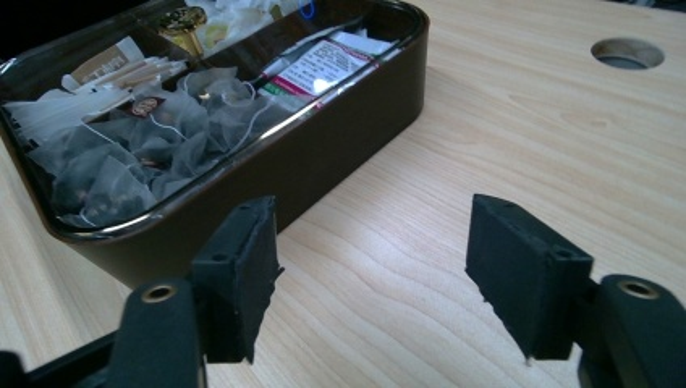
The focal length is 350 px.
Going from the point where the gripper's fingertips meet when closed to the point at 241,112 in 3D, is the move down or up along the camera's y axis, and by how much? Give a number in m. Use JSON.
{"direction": "up", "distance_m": 0.054}

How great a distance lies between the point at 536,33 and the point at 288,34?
0.739 ft

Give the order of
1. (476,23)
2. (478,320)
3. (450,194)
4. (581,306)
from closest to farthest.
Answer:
1. (581,306)
2. (478,320)
3. (450,194)
4. (476,23)

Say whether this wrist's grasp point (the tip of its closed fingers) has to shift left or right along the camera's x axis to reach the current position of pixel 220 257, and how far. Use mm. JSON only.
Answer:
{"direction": "left", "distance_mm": 33}

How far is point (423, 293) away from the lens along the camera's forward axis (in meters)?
0.18

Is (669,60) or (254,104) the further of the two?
(669,60)

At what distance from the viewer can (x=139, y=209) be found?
168mm

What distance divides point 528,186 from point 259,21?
24.5 centimetres

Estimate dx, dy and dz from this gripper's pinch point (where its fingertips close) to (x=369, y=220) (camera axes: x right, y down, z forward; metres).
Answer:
(0.008, 0.010, 0.100)

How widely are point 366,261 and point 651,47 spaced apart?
30.0 cm

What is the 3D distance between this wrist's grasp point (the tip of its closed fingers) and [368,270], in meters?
0.09

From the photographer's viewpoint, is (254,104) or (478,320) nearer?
(478,320)

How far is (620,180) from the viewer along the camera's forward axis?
0.21 meters

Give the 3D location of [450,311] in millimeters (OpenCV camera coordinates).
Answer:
(53, 58, 173)

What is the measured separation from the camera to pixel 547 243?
0.237 ft

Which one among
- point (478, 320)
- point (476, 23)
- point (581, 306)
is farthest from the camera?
point (476, 23)

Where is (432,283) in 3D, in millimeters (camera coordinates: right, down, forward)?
(47, 47, 183)

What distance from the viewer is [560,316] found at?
71mm

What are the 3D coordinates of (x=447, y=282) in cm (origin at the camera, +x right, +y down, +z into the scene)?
(5.4, 4.6, 18.2)

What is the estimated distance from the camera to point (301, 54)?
0.803 feet

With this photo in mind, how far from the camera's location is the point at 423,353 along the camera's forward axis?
0.532 ft

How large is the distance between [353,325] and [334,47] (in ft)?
0.59

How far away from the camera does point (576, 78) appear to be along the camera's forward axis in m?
0.27

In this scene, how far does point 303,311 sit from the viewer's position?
18.2 centimetres

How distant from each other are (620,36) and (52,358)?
0.47 m

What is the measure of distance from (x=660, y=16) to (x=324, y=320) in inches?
15.39

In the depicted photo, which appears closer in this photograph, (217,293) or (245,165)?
(217,293)
